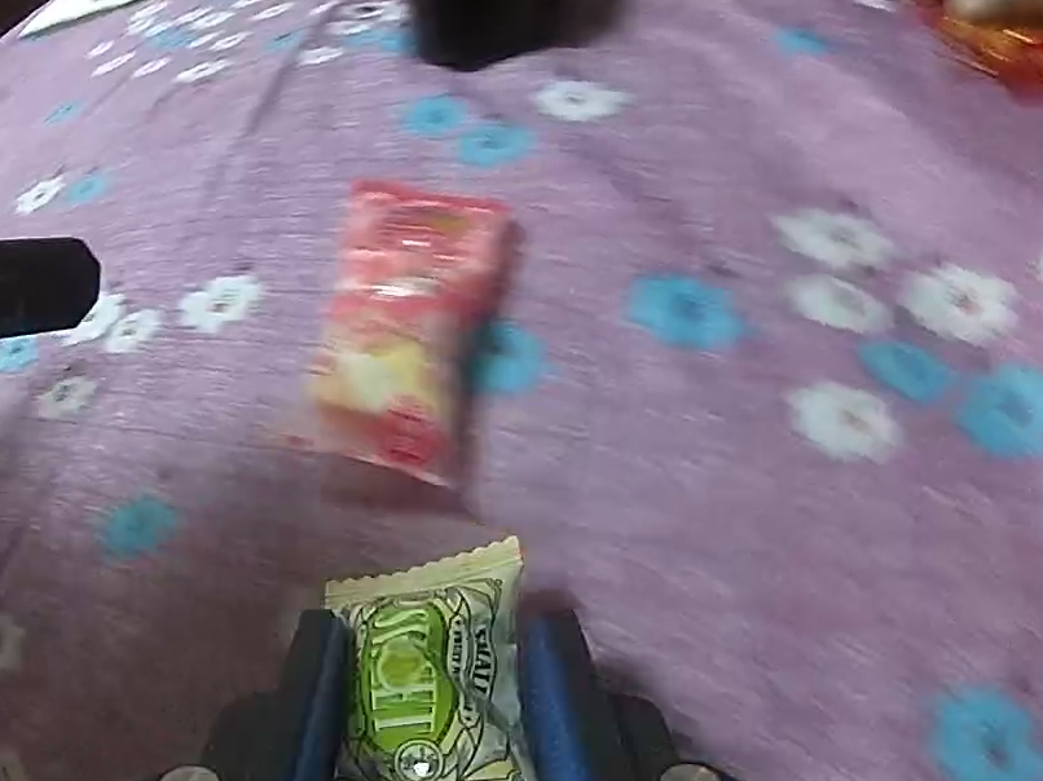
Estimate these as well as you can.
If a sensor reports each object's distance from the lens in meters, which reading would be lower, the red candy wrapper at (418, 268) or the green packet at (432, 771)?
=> the green packet
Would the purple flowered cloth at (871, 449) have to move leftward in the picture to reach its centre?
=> yes
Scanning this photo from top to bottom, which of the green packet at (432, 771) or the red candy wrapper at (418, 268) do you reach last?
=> the green packet
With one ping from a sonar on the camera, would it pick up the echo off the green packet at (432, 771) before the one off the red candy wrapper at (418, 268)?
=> yes
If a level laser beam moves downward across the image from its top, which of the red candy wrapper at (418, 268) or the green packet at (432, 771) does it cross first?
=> the red candy wrapper
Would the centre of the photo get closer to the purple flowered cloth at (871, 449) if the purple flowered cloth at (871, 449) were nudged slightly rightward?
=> no
